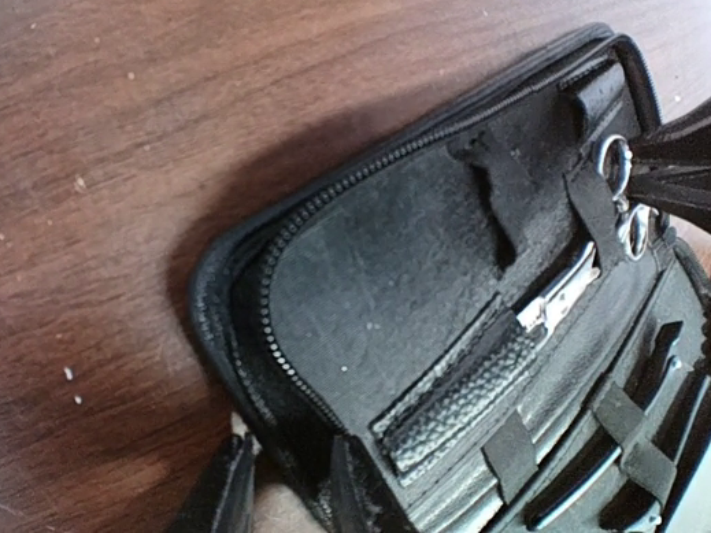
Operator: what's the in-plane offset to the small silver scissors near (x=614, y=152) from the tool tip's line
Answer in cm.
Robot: 12.4 cm to the right, 4.9 cm up
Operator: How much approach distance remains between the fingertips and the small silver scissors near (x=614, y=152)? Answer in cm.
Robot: 8.2 cm
